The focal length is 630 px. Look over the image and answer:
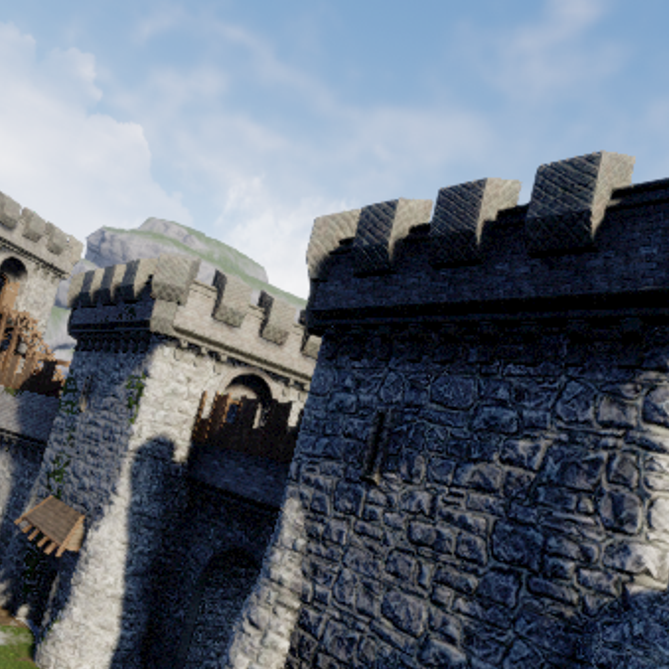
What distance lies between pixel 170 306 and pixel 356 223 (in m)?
10.4

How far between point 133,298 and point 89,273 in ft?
19.2

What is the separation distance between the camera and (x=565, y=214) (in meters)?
12.6

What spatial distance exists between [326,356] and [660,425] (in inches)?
346

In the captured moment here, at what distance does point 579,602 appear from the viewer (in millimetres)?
10860

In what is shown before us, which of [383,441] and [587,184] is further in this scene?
[383,441]

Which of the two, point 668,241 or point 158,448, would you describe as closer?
point 668,241

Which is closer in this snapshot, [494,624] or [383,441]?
[494,624]

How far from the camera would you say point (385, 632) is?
527 inches

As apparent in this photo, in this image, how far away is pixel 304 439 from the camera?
57.1 ft

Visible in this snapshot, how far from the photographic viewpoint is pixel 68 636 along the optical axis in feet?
74.9

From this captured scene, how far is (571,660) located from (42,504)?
25.7m

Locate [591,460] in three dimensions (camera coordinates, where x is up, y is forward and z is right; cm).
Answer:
(-235, 1161, 464)

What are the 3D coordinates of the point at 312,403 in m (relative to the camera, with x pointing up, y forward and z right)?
(-2.00, 17.63, -0.64)

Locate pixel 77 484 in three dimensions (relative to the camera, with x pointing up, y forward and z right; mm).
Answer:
(-6842, 27416, -11644)

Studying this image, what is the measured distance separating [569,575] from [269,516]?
12.6 m

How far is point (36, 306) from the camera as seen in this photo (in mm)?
49445

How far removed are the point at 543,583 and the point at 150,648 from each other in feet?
65.4

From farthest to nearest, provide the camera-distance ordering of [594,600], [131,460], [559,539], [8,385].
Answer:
[8,385], [131,460], [559,539], [594,600]

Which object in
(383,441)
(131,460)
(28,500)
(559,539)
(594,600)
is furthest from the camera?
(28,500)

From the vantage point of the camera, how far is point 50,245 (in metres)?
49.0

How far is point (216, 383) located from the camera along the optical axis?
90.4ft

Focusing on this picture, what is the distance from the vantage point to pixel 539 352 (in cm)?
1312
